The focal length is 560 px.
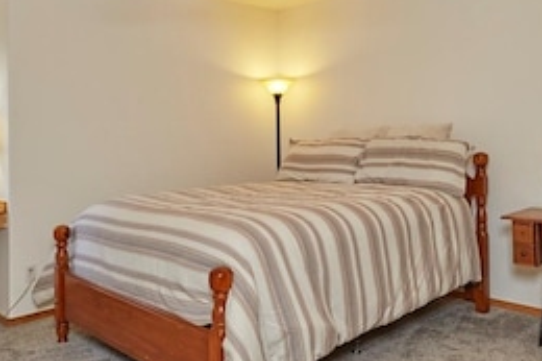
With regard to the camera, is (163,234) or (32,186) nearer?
(163,234)

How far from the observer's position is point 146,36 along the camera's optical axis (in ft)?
13.7

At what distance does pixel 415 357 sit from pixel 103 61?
2786 millimetres

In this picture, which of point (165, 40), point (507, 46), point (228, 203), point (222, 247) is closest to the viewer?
point (222, 247)

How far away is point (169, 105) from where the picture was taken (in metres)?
4.35

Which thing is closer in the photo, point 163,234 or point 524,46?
point 163,234

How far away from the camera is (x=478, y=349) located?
9.83 ft

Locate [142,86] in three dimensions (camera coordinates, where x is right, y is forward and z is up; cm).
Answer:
(-94, 418, 71)

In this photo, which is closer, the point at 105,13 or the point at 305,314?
the point at 305,314

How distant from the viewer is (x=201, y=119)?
4556 mm

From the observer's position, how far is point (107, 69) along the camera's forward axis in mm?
3978

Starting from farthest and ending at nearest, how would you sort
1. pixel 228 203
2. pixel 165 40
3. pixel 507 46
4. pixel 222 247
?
pixel 165 40, pixel 507 46, pixel 228 203, pixel 222 247

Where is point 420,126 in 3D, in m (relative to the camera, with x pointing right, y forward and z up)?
(1.05, 3.90, 0.39)

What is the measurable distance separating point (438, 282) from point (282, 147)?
7.61ft

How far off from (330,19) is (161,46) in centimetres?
141

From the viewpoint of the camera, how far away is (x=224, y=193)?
11.4ft

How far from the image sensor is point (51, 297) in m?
3.75

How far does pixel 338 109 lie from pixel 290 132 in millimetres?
600

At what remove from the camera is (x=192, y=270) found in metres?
2.35

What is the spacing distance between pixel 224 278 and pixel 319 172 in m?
1.95

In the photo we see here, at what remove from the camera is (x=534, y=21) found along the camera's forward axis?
135 inches

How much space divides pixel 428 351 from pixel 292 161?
5.69 ft

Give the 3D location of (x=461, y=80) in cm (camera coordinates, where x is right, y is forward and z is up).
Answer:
(131, 380, 70)
